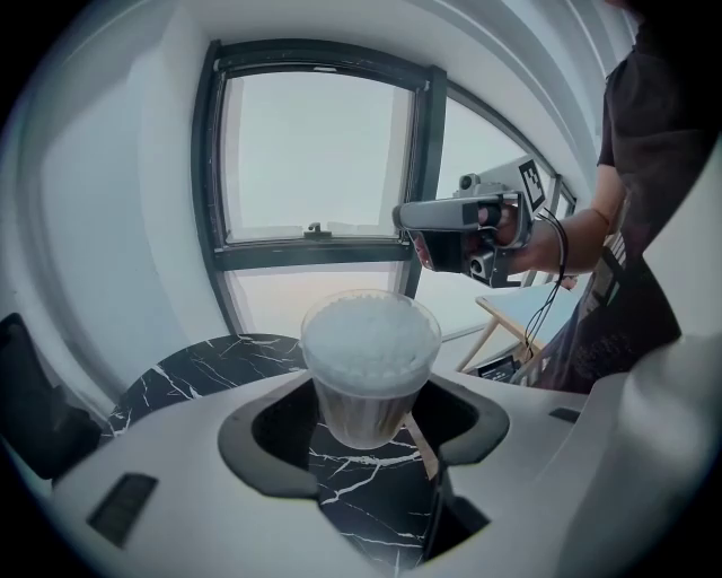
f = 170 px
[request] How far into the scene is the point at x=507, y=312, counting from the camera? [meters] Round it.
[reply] approx. 0.63 meters
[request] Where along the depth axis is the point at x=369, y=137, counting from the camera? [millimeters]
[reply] approx. 566 millimeters
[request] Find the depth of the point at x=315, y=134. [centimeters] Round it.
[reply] approx. 51 centimeters
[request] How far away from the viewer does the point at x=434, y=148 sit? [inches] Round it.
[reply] approx. 22 inches
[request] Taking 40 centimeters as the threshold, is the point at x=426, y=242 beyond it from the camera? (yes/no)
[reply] no
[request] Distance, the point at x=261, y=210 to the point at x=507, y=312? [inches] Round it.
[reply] approx. 45 inches
